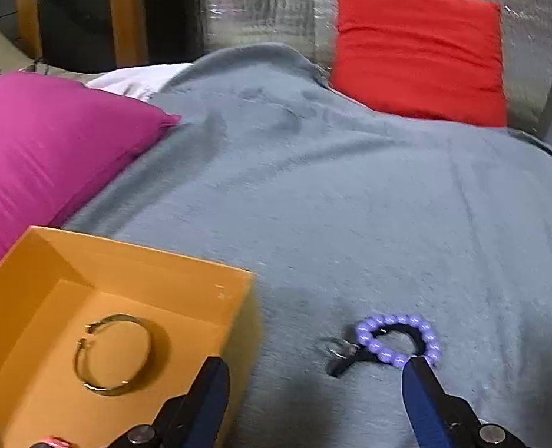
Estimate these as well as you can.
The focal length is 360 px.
The z-distance from the camera to the surface at (267, 96) is 52.7 cm.
The actual distance between the surface at (92, 254) and the surface at (113, 304) is close to 4.5 cm.
From where the picture was taken, the surface at (56, 363) is about 21.4 cm away.
